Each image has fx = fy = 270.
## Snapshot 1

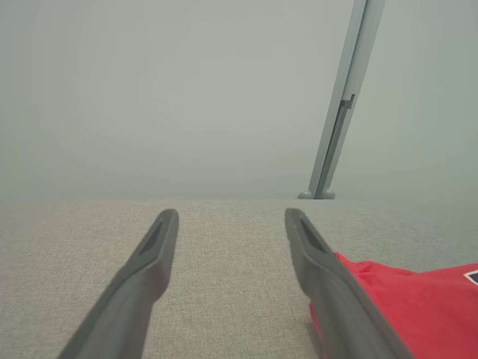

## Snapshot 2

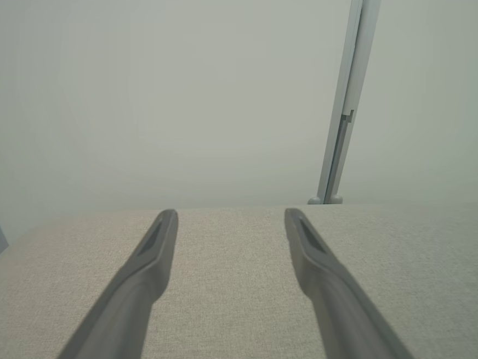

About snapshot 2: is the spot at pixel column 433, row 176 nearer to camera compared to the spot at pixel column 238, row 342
No.
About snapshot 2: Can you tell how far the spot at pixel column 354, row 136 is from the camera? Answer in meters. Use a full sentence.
The distance from the camera to the spot at pixel column 354, row 136 comes out to 0.797 m.
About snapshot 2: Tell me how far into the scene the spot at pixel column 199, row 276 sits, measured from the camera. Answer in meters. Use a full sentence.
Seen from the camera, the spot at pixel column 199, row 276 lies at a depth of 0.329 m.
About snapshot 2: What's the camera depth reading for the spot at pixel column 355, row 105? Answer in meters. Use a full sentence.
Seen from the camera, the spot at pixel column 355, row 105 lies at a depth of 0.761 m.
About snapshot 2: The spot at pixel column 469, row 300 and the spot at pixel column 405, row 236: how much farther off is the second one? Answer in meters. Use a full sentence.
The depth offset of the spot at pixel column 405, row 236 relative to the spot at pixel column 469, row 300 is 0.123 m.
